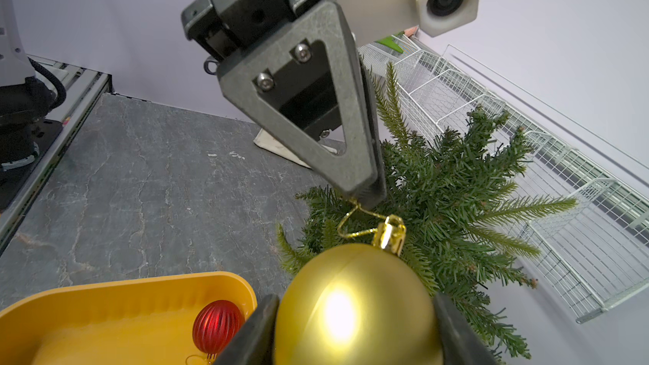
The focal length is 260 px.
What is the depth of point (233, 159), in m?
0.622
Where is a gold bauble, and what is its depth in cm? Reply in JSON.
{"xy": [358, 341], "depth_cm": 6.4}
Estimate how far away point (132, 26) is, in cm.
57.9
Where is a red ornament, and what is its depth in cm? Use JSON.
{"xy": [220, 319], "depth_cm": 32.6}
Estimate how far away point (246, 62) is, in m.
0.108
